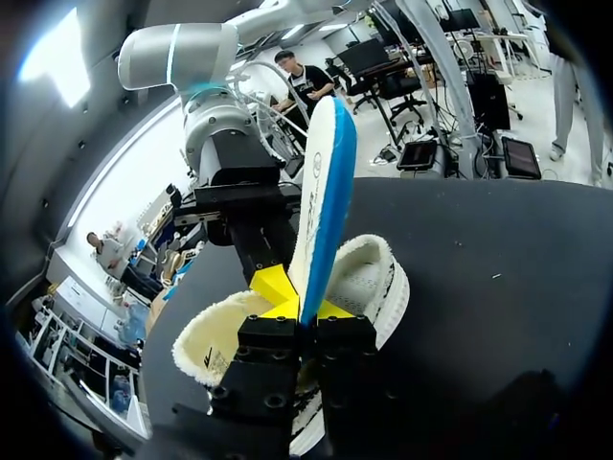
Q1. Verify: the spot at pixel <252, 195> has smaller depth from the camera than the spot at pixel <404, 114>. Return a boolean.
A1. True

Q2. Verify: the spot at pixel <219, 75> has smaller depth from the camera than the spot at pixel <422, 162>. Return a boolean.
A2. True

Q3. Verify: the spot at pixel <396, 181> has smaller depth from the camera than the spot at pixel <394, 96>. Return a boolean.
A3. True

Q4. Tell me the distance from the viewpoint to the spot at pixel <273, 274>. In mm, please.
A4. 131 millimetres.

